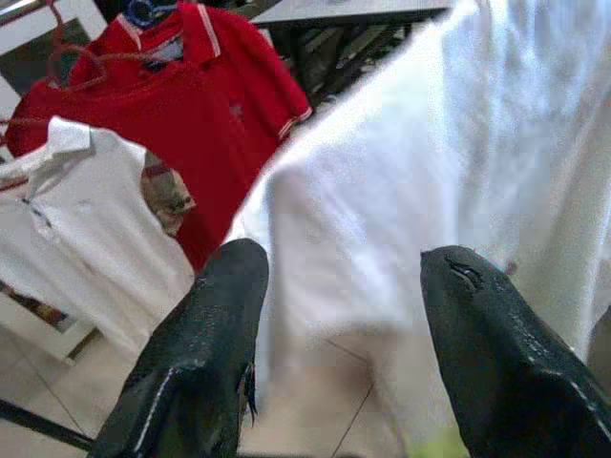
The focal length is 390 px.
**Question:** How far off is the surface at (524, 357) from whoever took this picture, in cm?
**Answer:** 6.0

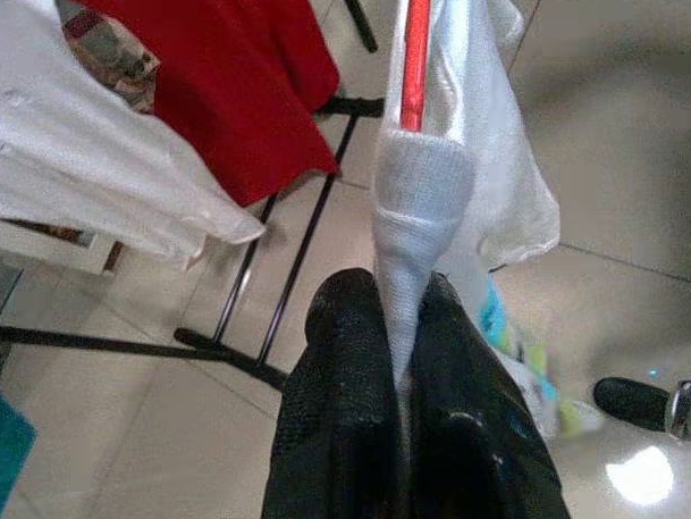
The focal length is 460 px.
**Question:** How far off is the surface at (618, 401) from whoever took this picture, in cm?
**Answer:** 71.3

